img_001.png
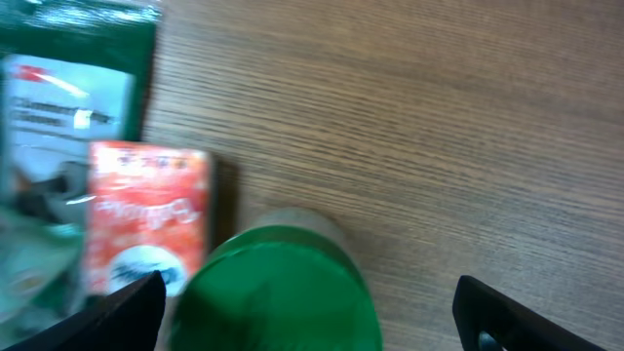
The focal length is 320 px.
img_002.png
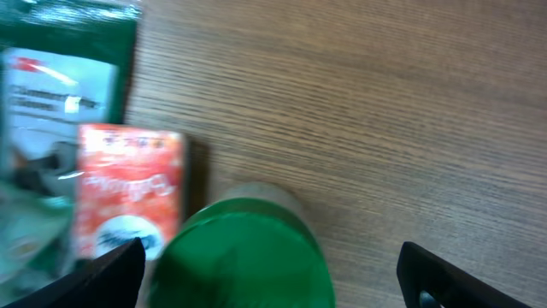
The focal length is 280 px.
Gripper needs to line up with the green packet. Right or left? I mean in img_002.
left
